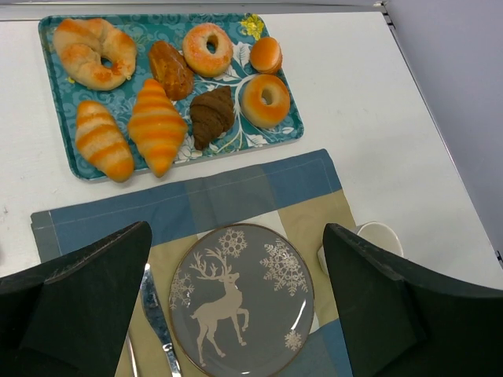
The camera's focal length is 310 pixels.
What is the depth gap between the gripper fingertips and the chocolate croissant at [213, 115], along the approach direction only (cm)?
Estimated 30.0 centimetres.
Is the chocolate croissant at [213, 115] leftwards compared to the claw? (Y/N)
Y
